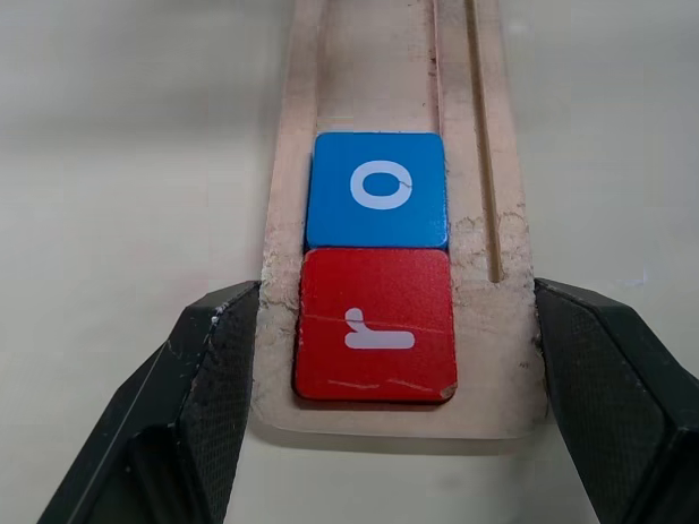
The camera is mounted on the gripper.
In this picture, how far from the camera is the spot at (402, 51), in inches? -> Roughly 5.2 inches.
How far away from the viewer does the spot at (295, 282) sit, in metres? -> Roughly 0.100 metres.
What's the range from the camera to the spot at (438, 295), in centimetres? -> Roughly 9.4 centimetres.
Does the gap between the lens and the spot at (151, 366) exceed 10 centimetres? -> Nope.
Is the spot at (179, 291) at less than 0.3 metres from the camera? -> Yep.
